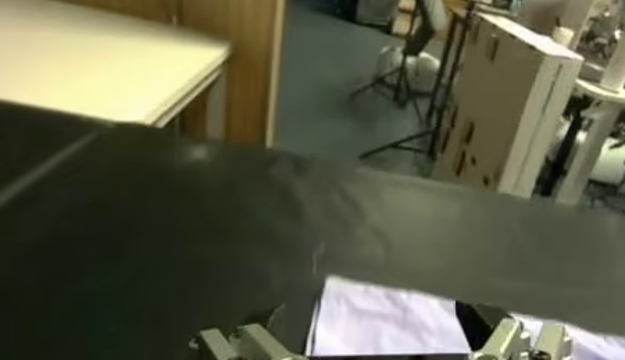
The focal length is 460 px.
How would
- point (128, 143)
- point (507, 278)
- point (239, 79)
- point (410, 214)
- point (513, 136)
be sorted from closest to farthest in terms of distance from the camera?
point (507, 278), point (410, 214), point (128, 143), point (239, 79), point (513, 136)

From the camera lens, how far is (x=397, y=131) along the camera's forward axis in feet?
10.053

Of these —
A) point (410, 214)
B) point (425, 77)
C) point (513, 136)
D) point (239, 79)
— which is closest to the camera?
point (410, 214)

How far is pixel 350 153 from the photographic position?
264.4 cm

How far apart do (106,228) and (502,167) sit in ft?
3.908

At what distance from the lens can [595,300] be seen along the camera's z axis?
16.70 inches

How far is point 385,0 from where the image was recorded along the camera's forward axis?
6.052 metres

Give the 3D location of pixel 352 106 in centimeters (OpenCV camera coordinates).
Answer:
(29.9, -53.5, 336.9)

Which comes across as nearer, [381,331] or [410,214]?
[381,331]

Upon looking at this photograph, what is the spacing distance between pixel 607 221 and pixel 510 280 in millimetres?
241

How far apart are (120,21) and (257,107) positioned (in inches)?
14.42

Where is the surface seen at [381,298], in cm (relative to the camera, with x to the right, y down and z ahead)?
(6.1, 10.3, 39.0)

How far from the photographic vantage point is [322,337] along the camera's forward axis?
1.128ft

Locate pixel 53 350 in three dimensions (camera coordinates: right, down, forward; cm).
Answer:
(-16.9, 11.2, 30.9)

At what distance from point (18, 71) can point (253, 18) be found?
1.608ft

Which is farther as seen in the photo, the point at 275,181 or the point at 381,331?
the point at 275,181

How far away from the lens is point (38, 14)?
1061mm

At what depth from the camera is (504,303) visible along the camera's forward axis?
0.405 m

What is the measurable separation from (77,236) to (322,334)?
23.1 centimetres

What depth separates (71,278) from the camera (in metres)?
0.367

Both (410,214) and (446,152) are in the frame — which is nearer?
(410,214)

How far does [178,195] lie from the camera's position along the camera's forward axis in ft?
1.603

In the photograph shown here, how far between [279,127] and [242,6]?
1.749 m
